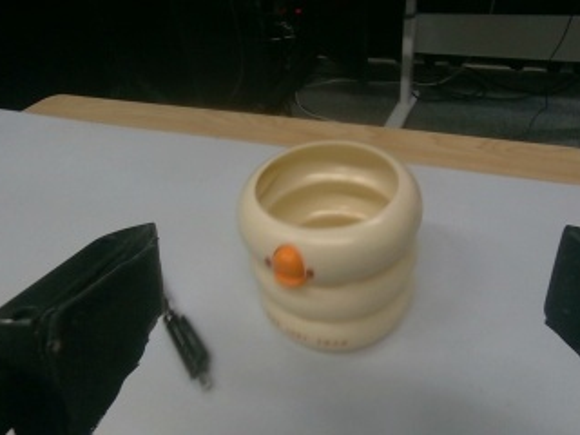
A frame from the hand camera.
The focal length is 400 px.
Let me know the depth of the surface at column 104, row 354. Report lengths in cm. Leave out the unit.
7

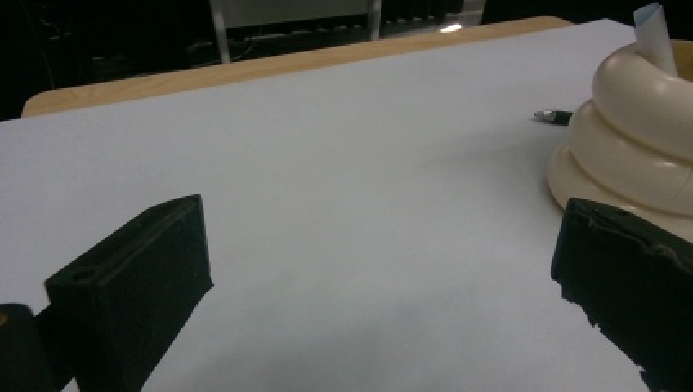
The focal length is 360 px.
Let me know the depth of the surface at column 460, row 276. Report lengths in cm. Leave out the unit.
20

